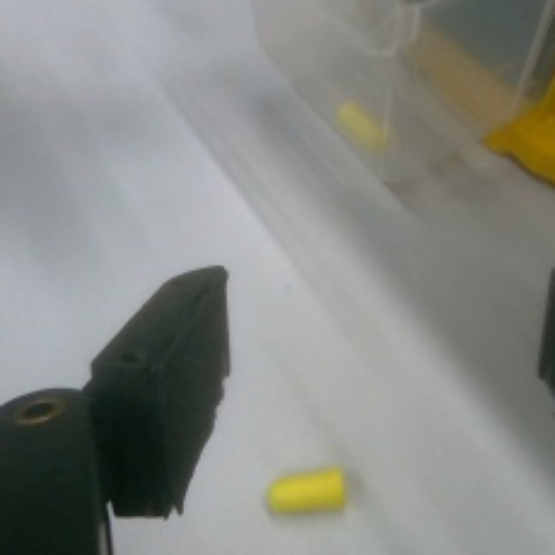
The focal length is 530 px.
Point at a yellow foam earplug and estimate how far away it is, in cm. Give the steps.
Location: (307, 491)
Edge pixels: (268, 494), (342, 488)
Apparent span = sqrt((342 - 268)^2 + (494 - 488)^2) = 74 px
True span ≈ 2.4 cm
Depth = focal length * true span / apparent span = 530 * 2.4 / 74 = 17.2 cm
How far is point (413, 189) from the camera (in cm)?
24.9
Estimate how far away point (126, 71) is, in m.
0.289
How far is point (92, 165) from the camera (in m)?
0.251
